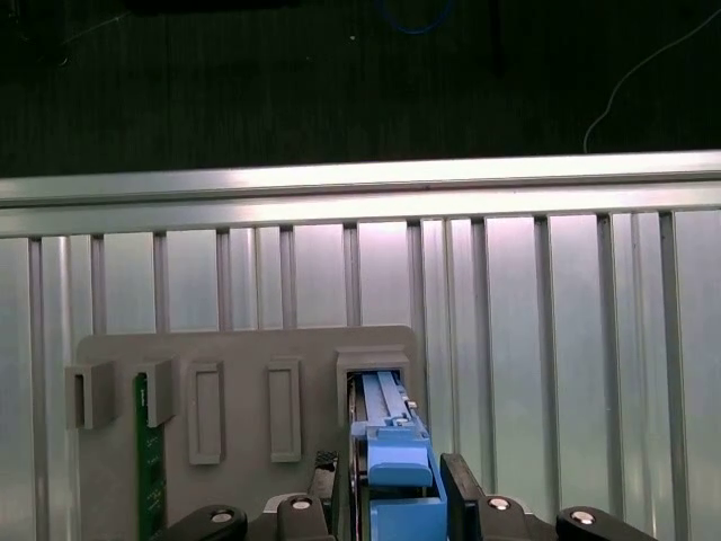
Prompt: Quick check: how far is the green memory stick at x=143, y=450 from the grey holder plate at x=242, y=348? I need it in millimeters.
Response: Close to 76 mm.

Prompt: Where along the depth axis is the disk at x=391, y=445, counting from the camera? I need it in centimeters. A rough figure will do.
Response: Roughly 13 cm from the viewpoint.

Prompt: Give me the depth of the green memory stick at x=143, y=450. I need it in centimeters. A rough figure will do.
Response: That's 25 cm.

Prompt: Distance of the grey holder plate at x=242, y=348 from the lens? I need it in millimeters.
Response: The grey holder plate at x=242, y=348 sits about 266 mm away.

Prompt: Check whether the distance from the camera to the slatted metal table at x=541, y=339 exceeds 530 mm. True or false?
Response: False

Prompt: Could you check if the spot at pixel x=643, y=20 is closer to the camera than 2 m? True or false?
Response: True

